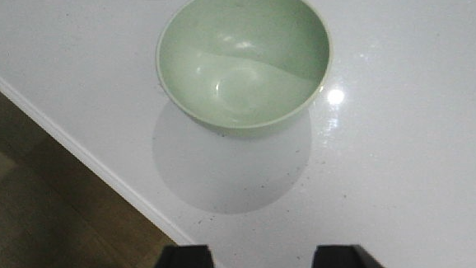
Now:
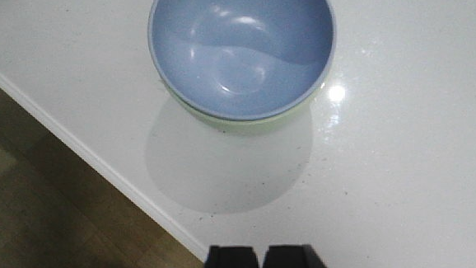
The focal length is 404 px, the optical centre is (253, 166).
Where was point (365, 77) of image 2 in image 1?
[363, 81]
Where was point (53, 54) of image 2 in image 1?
[53, 58]
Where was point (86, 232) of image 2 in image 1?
[86, 236]
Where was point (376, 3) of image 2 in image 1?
[375, 8]
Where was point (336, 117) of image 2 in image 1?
[335, 121]
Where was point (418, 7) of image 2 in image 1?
[416, 11]
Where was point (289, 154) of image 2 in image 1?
[288, 158]
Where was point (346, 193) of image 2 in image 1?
[345, 196]
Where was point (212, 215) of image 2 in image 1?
[212, 218]
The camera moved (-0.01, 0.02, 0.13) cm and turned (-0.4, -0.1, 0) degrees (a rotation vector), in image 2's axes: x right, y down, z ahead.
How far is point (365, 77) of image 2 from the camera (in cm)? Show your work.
Same point in image 1: (363, 81)
Lens distortion: small
Without the rotation = (363, 81) rotated by (0.4, 0.1, 0) degrees = (364, 78)
Parallax in x = 364 − 365 = -1 px, too small to triangulate
Estimated depth ≈ 36.3 cm
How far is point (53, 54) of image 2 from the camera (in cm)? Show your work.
Same point in image 1: (53, 58)
Lens distortion: small
Without the rotation = (53, 58) rotated by (0.4, 0.1, 0) degrees = (53, 55)
Parallax in y = 55 − 54 = 1 px, too small to triangulate
Estimated depth ≈ 38.2 cm
